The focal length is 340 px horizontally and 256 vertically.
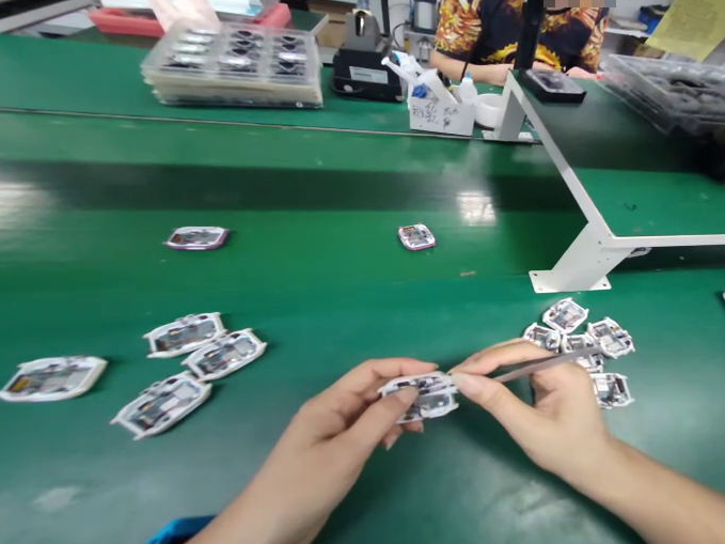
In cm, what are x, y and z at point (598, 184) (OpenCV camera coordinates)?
(22.1, -11.3, 27.2)

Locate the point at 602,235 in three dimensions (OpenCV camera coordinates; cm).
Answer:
(19.8, -3.9, 24.2)

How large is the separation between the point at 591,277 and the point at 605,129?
0.926 feet

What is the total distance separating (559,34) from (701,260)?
89.9 centimetres

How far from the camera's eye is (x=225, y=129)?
63.5 cm

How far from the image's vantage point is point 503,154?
0.562 meters

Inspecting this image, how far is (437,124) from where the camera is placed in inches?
22.57

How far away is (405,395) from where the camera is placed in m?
0.250

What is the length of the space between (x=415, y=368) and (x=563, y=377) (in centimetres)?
10.4

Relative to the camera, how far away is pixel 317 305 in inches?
15.45

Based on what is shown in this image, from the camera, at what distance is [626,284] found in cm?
35.2

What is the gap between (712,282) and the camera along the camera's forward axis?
321mm

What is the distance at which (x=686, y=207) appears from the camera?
0.782 feet

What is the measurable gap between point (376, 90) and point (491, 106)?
228mm

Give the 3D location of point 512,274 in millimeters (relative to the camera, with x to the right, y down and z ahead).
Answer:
(171, 9, 381)

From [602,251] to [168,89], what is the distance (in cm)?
71.7

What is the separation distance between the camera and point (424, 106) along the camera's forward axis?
21.65 inches
